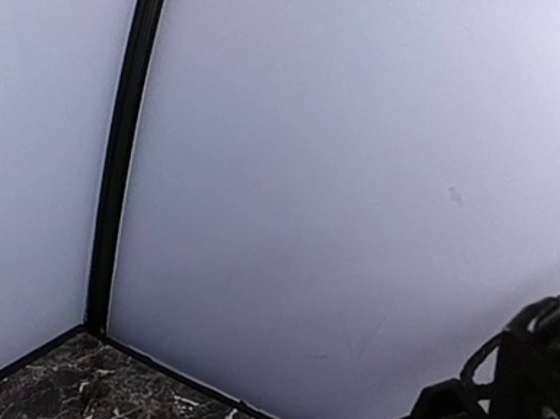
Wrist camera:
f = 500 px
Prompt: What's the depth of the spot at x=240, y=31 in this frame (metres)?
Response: 0.687 metres.

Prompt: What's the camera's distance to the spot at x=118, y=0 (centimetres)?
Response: 67.7 centimetres.

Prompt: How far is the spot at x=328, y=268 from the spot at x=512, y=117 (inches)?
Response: 12.8 inches.

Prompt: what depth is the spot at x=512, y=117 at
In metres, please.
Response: 0.575 metres.

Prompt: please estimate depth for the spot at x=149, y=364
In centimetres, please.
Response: 75.0 centimetres.

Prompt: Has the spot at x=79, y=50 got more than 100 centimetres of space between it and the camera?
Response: No.

